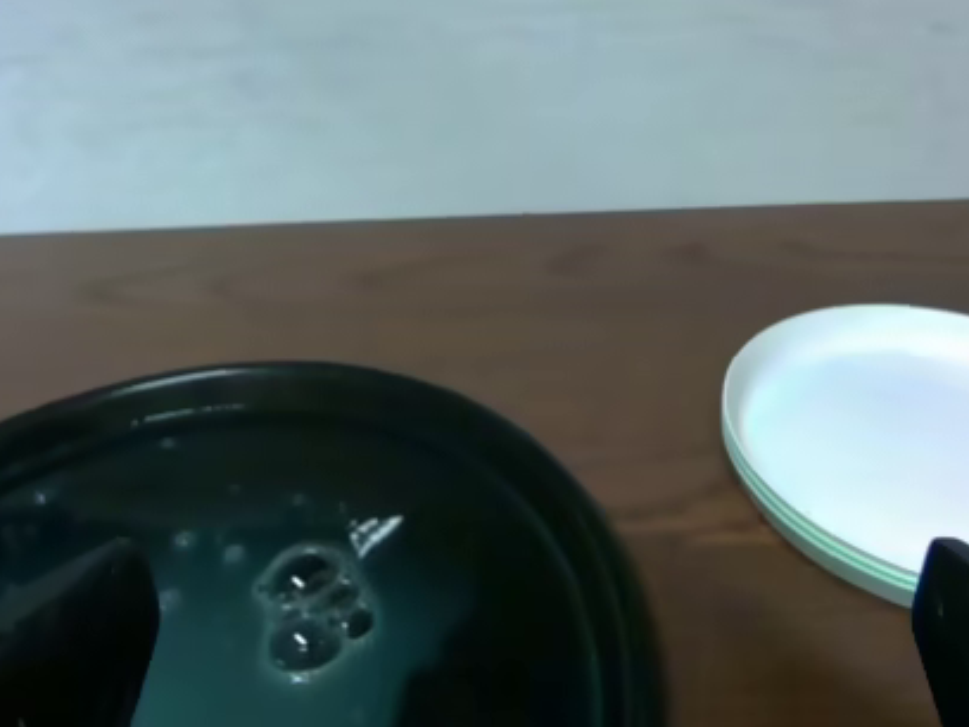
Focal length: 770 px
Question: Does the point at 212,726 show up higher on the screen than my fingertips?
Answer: No

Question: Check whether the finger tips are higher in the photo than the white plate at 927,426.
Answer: No

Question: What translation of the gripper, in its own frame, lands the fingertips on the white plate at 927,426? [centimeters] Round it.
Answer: Right: 19 cm; down: 12 cm; forward: 24 cm

